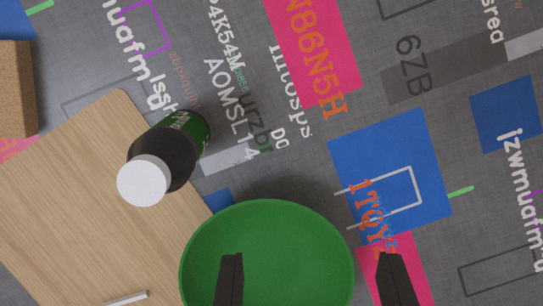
(1) Would the bowl at column 273, row 256 remain out ahead of the end effector after it moves 8 cm forward? True or false?
Solution: true
(2) can u tell if the bowl at column 273, row 256 is left or right of gripper
Tell me briefly.
Solution: Hmm, left.
(3) For this image, determine the depth of the driver bit at column 127, row 298. Measure in cm. Tell me briefly.
Solution: Close to 42.2 cm.
(4) Please report the distance between the fingertips and the bottle at column 163, row 157. Measure in cm. Tell me briefly.
Solution: roughly 15.4 cm
(5) How far are you from the surface at column 2, row 14? Measure from the fingertips. Measure in cm. Tell me briefly.
Solution: The gap is 36.7 cm.
(6) Identify whether the surface at column 21, row 235 is left or right of the gripper in the image. Tell me briefly.
Solution: The surface at column 21, row 235? left.
(7) Does the end effector need a leftward or rightward shift to align with the driver bit at column 127, row 298? Tell me briefly.
Solution: I'm going with left.
